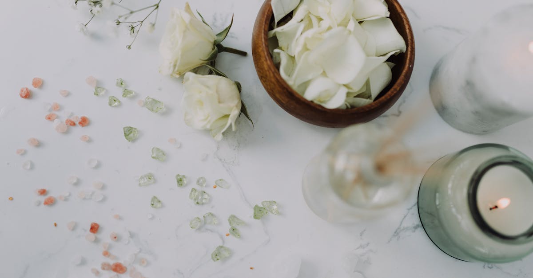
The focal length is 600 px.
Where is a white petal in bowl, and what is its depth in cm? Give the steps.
Pixel: (339, 55)
Opposite edges: (326, 32), (352, 79)
Size in pixels = sqrt((352 - 326)^2 + (79 - 32)^2) = 54 px
Real size: about 3.4 cm
Depth = focal length * real size / size in pixels = 600 * 3.4 / 54 = 37.8 cm
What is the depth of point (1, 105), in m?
0.450
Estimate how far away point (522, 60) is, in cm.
37.6
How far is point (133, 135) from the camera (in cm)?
44.3
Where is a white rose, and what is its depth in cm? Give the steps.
Pixel: (184, 42)
Opposite edges: (175, 76), (188, 3)
Size in pixels = sqrt((188 - 175)^2 + (76 - 3)^2) = 74 px
Real size: about 5.1 cm
Depth = focal length * real size / size in pixels = 600 * 5.1 / 74 = 41.4 cm
